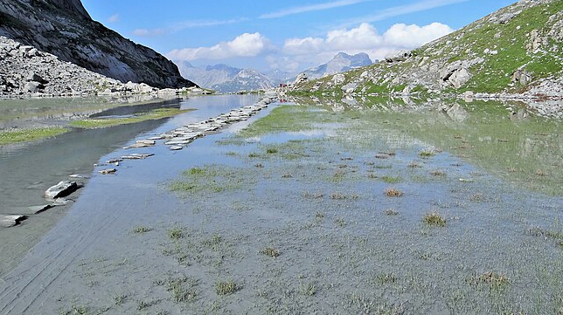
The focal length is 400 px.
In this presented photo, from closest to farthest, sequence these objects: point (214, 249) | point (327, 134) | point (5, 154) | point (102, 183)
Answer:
point (214, 249), point (102, 183), point (5, 154), point (327, 134)

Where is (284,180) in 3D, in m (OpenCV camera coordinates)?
(0.19, 1.37, 23.97)

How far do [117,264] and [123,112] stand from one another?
68.3 meters

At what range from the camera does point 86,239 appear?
48.3ft

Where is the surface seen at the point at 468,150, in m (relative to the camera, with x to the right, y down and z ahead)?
(15.54, -0.58, 33.22)

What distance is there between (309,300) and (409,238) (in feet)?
19.2

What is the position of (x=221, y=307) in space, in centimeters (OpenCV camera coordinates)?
(-155, 390, 1032)

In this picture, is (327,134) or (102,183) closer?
(102,183)

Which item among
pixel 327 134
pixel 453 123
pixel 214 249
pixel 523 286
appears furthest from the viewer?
pixel 453 123

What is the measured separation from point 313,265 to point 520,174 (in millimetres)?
18347

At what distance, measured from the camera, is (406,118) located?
62.1 meters

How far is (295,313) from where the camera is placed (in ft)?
33.1

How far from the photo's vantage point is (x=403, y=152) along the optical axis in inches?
1300

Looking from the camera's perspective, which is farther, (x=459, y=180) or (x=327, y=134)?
(x=327, y=134)

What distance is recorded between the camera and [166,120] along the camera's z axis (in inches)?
2477

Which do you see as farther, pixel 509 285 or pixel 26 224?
pixel 26 224

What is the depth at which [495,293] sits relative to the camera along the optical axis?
35.7 ft

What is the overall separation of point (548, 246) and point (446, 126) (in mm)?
39400

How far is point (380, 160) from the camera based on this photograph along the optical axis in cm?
2985

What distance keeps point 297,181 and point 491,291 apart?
44.7 feet

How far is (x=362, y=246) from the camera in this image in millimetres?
14152

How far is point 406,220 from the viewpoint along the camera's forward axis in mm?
16920

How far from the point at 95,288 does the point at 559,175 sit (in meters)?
25.7
